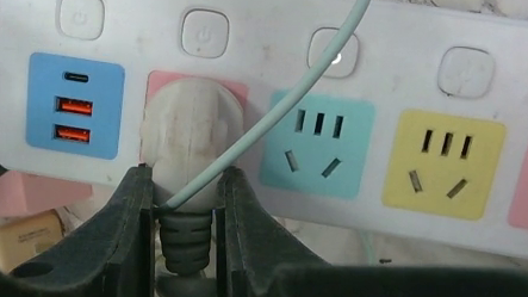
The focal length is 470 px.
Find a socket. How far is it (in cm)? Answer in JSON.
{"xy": [443, 158], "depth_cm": 15.2}
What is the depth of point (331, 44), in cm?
13.3
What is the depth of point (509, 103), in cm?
14.7
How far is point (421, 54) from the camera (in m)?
0.147
